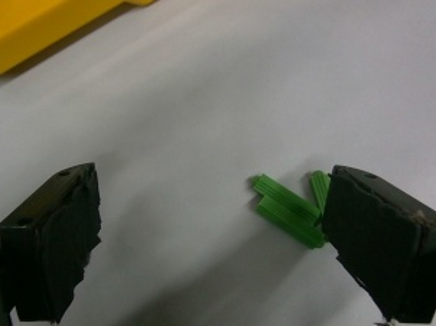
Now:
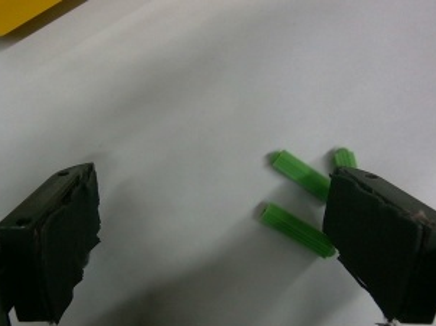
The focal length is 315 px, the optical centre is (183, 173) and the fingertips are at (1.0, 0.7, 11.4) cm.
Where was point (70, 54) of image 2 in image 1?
[66, 86]
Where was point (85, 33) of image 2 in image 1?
[81, 67]
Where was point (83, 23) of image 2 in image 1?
[79, 58]
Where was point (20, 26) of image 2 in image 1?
[18, 64]
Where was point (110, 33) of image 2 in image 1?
[105, 66]
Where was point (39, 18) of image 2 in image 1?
[36, 55]
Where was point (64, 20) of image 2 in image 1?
[62, 56]
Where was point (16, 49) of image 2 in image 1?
[15, 84]
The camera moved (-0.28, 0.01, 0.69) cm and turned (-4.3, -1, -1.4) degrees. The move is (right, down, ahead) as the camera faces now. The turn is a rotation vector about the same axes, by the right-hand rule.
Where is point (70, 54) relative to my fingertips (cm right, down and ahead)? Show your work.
Match in image 1: (66, 86)
Lens distortion: small
Without the rotation = (66, 86) rotated by (4.3, 1, 1.4) degrees = (72, 58)
Parallax in y = 58 - 54 = 4 px, too small to triangulate
Depth ~ 11.9 cm
Right of the camera = (x - centre x) * depth / focal length = (70 - 183) * 11.9 / 315 = -4.3 cm
Down from the camera = (y - centre y) * depth / focal length = (54 - 173) * 11.9 / 315 = -4.5 cm
From the fingertips = (right, down, depth) - fingertips = (-4.3, -4.5, 11.9) - (1.0, 0.7, 11.4) = (-5.3, -5.2, 0.5) cm
If I closed now, would that point be between the fingertips? no
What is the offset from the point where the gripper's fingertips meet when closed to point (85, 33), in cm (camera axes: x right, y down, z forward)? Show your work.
Match in image 1: (81, 67)
Lens distortion: small
Without the rotation = (81, 67) rotated by (4.3, 1, 1.4) degrees = (87, 38)
Parallax in y = 38 - 33 = 5 px, too small to triangulate
Depth ~ 12.0 cm
Right of the camera = (x - centre x) * depth / focal length = (85 - 183) * 12.0 / 315 = -3.7 cm
Down from the camera = (y - centre y) * depth / focal length = (33 - 173) * 12.0 / 315 = -5.3 cm
From the fingertips = (right, down, depth) - fingertips = (-3.7, -5.3, 12.0) - (1.0, 0.7, 11.4) = (-4.7, -6.0, 0.6) cm
If I closed now, would that point be between the fingertips? no
